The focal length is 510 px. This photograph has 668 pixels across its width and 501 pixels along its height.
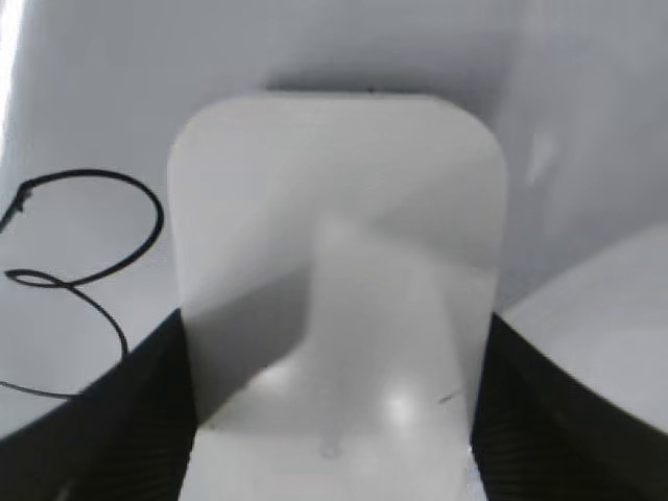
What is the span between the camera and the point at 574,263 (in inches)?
5.11

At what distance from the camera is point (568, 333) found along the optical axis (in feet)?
0.457

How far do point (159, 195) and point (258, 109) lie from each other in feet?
0.190

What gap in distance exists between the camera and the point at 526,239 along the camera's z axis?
129mm

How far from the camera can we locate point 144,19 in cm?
11.6

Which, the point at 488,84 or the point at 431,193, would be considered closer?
the point at 431,193

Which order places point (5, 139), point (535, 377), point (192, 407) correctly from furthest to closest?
point (5, 139), point (192, 407), point (535, 377)

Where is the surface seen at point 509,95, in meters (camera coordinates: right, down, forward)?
(0.038, -0.030, 0.114)

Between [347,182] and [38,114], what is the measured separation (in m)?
0.087

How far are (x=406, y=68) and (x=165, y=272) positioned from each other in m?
0.086

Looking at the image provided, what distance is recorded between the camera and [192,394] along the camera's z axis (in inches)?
4.23

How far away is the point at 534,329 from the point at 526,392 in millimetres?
59

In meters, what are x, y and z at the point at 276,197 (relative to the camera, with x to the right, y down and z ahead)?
(-0.011, -0.006, 0.093)

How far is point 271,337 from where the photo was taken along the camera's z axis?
0.102 metres

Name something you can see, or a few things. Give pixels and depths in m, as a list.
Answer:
- eraser (339, 271): 0.097 m

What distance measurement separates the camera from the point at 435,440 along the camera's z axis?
108mm

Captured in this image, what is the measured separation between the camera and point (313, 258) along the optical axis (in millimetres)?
96

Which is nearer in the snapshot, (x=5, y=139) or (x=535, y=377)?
(x=535, y=377)
